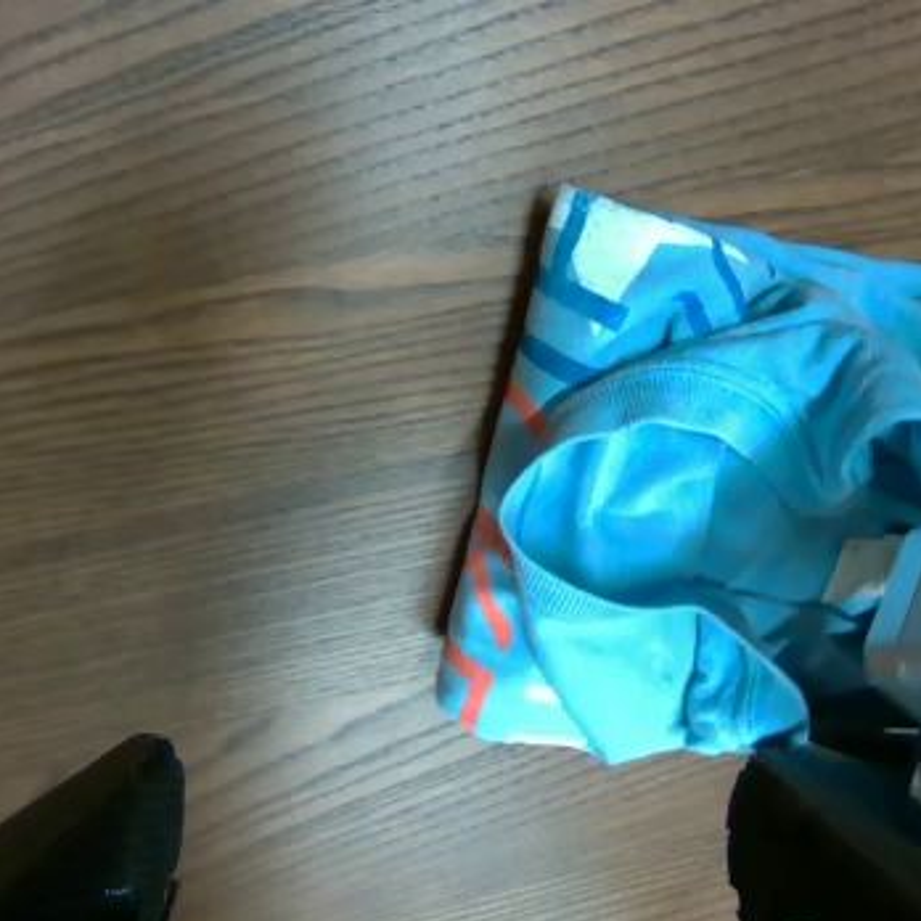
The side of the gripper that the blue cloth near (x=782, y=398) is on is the right.
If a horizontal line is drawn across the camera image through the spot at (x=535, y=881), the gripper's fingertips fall above it.
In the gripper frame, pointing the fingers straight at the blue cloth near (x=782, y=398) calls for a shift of 0.096 m to the right and 0.020 m down.
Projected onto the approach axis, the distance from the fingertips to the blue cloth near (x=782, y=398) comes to 0.173 m.
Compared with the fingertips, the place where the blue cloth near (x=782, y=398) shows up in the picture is higher.
